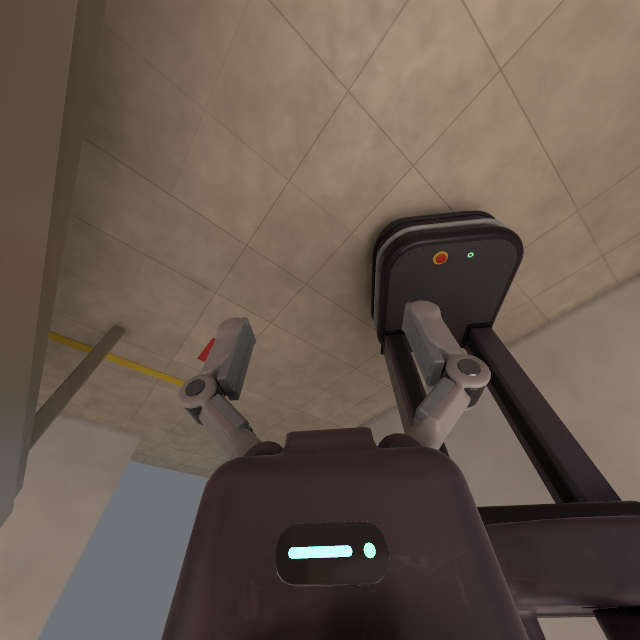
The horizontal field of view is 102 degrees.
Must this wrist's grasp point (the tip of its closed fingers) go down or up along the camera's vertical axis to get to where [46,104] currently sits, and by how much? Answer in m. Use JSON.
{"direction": "up", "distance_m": 0.150}

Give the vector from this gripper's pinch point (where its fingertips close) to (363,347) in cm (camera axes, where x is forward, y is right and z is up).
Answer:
(142.4, 25.8, -16.4)

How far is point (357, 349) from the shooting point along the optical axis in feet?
5.103

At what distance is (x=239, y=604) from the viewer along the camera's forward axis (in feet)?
0.132

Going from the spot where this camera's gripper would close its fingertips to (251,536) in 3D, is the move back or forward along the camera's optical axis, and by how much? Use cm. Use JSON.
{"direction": "back", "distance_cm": 7.4}

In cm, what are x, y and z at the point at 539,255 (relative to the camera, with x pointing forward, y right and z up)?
(115.9, 98.8, 29.0)

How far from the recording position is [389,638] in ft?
0.119

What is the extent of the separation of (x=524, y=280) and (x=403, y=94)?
0.996 m

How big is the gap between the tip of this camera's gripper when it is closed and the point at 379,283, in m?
0.878

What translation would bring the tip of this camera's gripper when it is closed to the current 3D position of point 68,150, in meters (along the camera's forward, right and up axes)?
(0.131, -0.248, 0.166)

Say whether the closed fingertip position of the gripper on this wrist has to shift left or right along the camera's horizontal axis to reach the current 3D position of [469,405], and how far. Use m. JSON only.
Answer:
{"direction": "right", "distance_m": 0.047}

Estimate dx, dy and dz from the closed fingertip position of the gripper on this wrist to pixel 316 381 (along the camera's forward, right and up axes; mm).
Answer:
(1643, -27, -420)

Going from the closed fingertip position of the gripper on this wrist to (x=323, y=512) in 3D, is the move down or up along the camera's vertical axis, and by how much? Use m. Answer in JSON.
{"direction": "down", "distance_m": 0.035}

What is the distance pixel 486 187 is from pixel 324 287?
2.471 ft

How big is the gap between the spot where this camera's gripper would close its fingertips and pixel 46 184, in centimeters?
28.0

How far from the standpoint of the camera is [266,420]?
2.104m

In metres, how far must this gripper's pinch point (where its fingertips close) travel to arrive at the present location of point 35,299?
0.379

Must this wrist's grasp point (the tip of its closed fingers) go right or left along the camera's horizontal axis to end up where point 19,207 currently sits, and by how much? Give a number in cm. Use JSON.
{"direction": "left", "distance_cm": 24.3}

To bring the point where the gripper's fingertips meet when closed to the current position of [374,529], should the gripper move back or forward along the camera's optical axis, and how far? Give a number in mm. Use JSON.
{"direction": "back", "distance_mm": 75}

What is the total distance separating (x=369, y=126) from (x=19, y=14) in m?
0.913
